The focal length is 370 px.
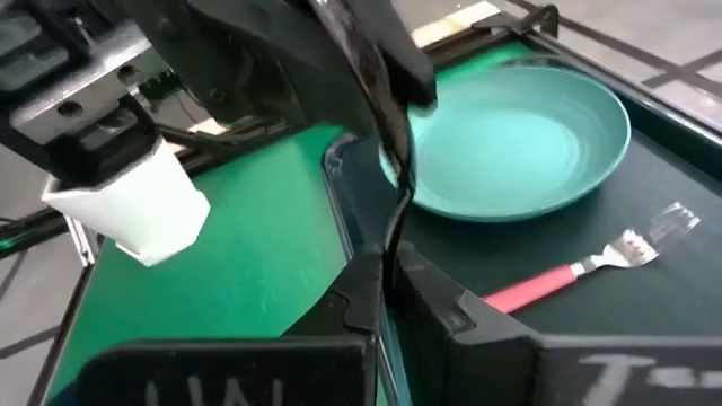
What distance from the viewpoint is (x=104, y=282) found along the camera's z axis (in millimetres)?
497

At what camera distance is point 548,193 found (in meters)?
0.356

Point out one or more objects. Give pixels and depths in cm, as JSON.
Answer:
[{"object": "red-handled fork", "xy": [564, 276], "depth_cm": 30.0}, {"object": "teal plate", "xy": [519, 142], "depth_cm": 41.4}]

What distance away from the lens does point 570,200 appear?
1.009ft

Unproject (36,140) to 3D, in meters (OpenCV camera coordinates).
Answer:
(-0.099, -0.019, 0.111)

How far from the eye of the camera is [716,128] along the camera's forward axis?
331mm

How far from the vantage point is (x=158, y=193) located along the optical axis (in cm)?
44.1

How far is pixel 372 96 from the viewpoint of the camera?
2.72 inches

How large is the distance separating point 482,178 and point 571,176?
3.35 inches

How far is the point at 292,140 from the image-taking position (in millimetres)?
578

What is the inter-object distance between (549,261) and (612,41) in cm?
220.9

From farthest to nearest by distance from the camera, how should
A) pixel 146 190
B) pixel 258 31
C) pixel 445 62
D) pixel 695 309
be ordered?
pixel 445 62
pixel 146 190
pixel 695 309
pixel 258 31

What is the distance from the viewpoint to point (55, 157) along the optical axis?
12.0 centimetres

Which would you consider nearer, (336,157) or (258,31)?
(258,31)

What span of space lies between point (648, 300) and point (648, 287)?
12 millimetres

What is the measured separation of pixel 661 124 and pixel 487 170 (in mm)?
168

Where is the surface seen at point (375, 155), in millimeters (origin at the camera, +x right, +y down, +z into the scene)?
(20, -62, 489)

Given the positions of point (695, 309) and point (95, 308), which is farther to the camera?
point (95, 308)
